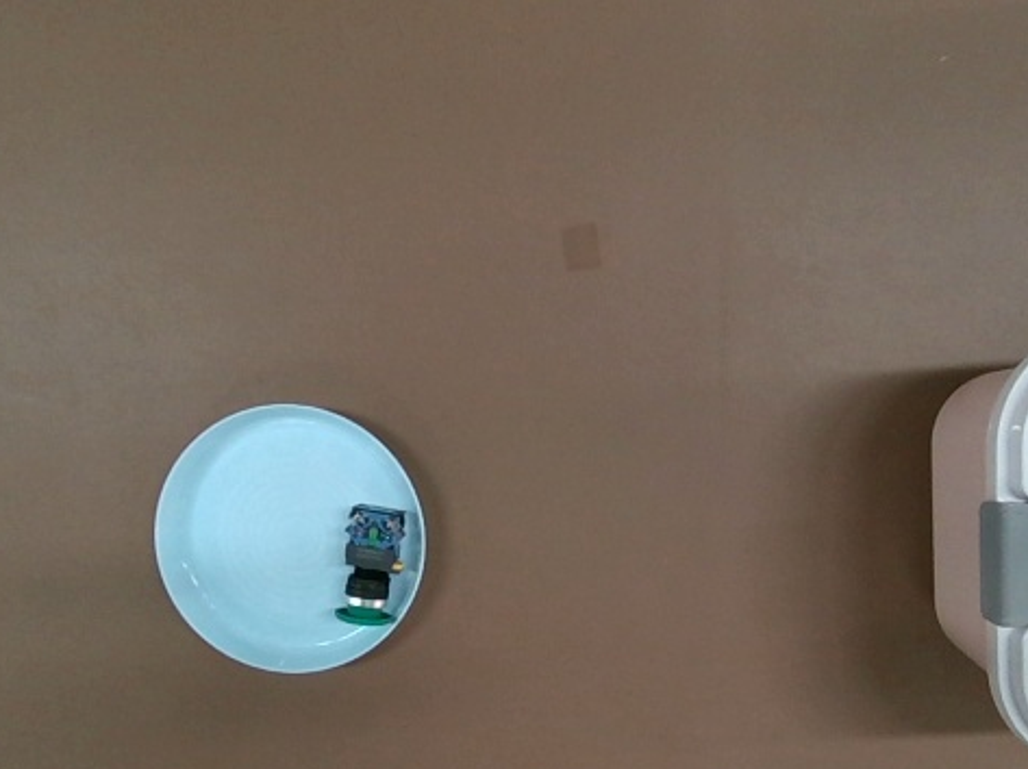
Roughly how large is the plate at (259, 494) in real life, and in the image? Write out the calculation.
Physical span ~ 18.4 cm
Edge pixels: (155, 538), (424, 538)
Span in pixels = 424 - 155 = 269 px
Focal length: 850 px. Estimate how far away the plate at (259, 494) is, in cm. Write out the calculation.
Distance from the camera = focal length * physical span / span in pixels = 850 * 18.4 / 269 = 58.1 cm
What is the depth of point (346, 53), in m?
0.549
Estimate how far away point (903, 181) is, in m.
0.551
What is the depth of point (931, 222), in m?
0.553
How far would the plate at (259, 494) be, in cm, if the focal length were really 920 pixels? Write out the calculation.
Distance from the camera = focal length * physical span / span in pixels = 920 * 18.4 / 269 = 62.9 cm
